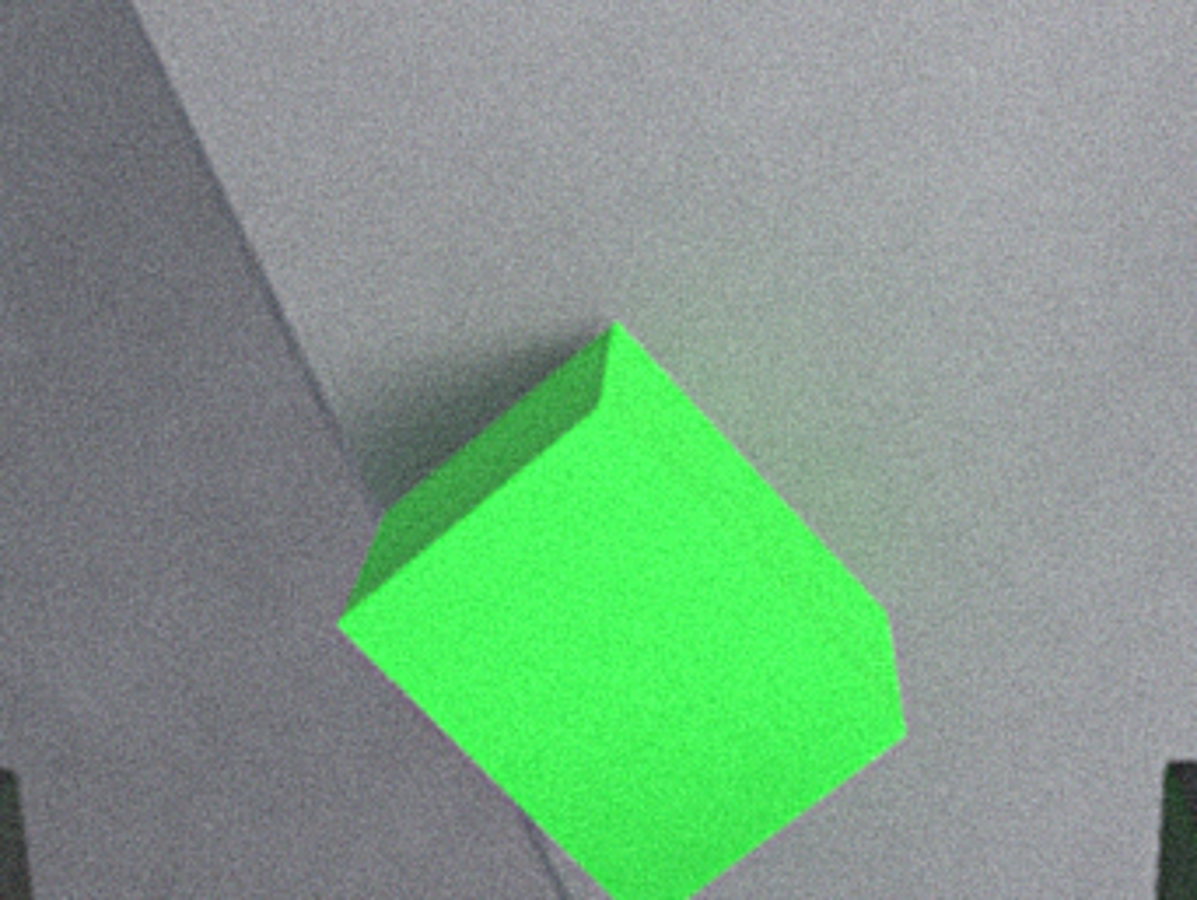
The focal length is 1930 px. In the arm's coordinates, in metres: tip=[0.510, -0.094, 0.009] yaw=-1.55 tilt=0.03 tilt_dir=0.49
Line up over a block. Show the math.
Block: pixel (628, 628)
Spot straight below the gripper: (612, 719)
Error right in the picture ≈ 0.001 m
Error up in the picture ≈ 0.009 m
Picture right, in the arm's axes = (cos(yaw), sin(yaw)) = (cos(-1.55), sin(-1.55)) = (0.021, -1.000)
Picture up, in the arm's axes = (-sin(yaw), cos(yaw)) = (1.000, 0.021)
Move = error right × picture right + error up × picture up = 0.001 × (0.021, -1.000) + 0.009 × (1.000, 0.021) = (0.009, -0.001) m
Target = tip + move = (0.510, -0.094) + (0.009, -0.001) = (0.519, -0.095) m
Distance to move = √(0.009² + (-0.001)²) = 0.009 m
Lined up before moving (within 0.02 m)? 0.009 < 0.02, so yes
